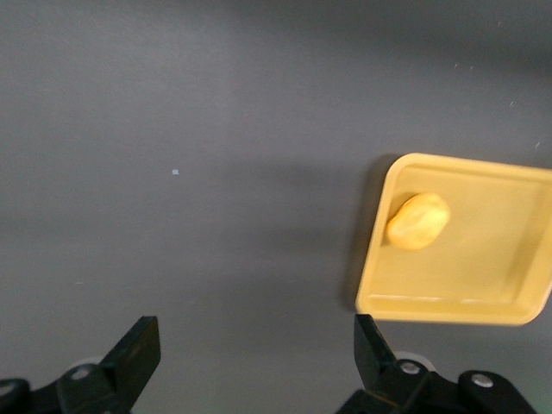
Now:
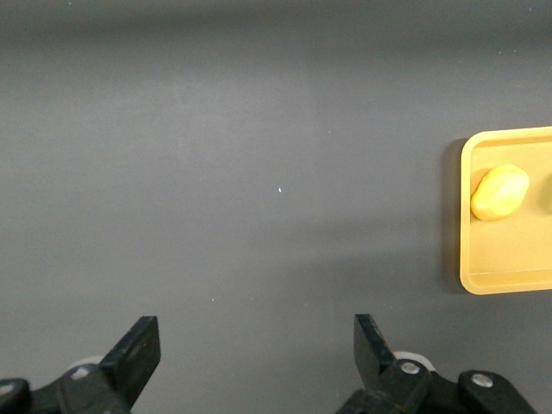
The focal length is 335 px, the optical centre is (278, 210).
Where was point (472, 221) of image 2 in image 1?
[383, 244]
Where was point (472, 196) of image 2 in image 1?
[389, 219]
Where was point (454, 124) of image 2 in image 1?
[390, 136]
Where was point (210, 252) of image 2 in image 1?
[80, 229]
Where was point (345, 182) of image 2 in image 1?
[255, 177]
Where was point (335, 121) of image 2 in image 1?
[255, 102]
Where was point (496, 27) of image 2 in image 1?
[459, 34]
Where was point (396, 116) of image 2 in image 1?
[327, 113]
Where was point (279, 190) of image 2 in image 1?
[175, 171]
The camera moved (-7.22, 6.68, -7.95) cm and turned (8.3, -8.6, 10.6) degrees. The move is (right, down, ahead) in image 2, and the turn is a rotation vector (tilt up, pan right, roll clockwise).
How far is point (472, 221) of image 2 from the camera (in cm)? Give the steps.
Same point in image 1: (383, 244)
Lens distortion: small
Without the rotation = (383, 244) rotated by (-8.3, 8.6, -10.6) degrees = (454, 271)
Shift in y = 271 − 221 = 50 px
Pixels from centre = 271 − 210 = 61 px
Depth = (focal length × move down − pixels from centre × move ahead) / shift = (335 × 6.68 − 61 × (-7.95)) / 50 = (2237.8 − (-484.95)) / 50 = 2722.75 / 50 = 54.5 cm
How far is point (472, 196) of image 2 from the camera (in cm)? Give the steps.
Same point in image 1: (389, 219)
Lens distortion: small
Without the rotation = (389, 219) rotated by (-8.3, 8.6, -10.6) degrees = (454, 243)
Shift in y = 243 − 196 = 47 px
Pixels from centre = 243 − 210 = 33 px
Depth = (focal length × move down − pixels from centre × move ahead) / shift = (335 × 6.68 − 33 × (-7.95)) / 47 = (2237.8 − (-262.35)) / 47 = 2500.15 / 47 = 53.2 cm
